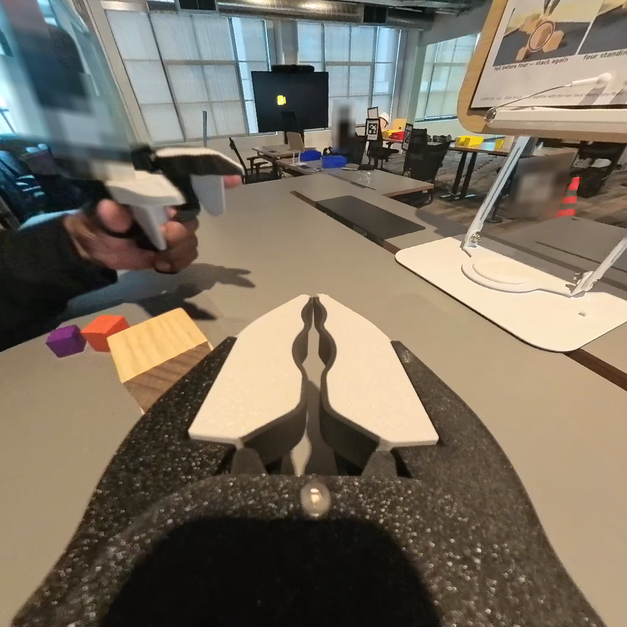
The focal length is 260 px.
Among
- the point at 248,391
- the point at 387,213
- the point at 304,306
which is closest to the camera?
the point at 248,391

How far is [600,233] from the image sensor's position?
148.4 cm

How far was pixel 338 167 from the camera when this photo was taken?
11.054ft

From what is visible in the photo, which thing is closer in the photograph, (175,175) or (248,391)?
(248,391)

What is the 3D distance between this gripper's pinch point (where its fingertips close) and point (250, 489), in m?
0.10

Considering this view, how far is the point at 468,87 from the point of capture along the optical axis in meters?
0.34

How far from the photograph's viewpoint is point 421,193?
112.12 inches

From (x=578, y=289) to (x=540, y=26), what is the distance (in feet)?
0.89

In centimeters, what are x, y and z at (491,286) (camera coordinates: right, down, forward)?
(20.5, -3.1, 30.1)

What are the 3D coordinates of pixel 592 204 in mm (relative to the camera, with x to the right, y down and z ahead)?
(4117, -1600, 3877)

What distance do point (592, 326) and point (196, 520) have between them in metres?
0.35

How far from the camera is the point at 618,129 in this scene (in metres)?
0.23

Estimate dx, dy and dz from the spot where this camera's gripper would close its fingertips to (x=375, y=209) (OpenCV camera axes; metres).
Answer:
(0.131, -0.210, 0.414)

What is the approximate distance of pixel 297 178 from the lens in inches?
32.02

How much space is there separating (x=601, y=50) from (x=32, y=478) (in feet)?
1.82

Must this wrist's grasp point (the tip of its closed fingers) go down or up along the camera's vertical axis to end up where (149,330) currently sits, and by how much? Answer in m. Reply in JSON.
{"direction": "down", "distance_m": 0.020}

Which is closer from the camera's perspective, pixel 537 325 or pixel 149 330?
pixel 149 330

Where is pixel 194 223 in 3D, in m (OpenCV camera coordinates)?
(-0.126, -0.095, 0.278)

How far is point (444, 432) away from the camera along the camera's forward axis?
6.4 centimetres

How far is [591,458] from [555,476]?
0.03 metres

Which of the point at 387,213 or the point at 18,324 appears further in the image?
the point at 387,213

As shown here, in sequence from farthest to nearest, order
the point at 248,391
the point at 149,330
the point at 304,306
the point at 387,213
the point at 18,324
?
the point at 387,213 → the point at 18,324 → the point at 149,330 → the point at 304,306 → the point at 248,391

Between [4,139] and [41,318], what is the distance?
19.176 ft

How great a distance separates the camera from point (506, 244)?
0.40 m

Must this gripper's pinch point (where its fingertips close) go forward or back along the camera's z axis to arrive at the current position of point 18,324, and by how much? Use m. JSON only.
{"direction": "forward", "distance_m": 0.119}

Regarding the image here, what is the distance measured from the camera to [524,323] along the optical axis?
257mm

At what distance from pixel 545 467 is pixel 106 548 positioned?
0.22 meters
